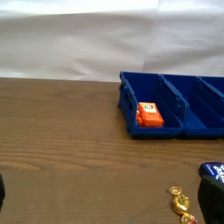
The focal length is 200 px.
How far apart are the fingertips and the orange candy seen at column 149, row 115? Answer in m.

0.313 m

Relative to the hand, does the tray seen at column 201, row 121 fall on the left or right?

right

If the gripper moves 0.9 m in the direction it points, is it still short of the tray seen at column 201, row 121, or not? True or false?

false

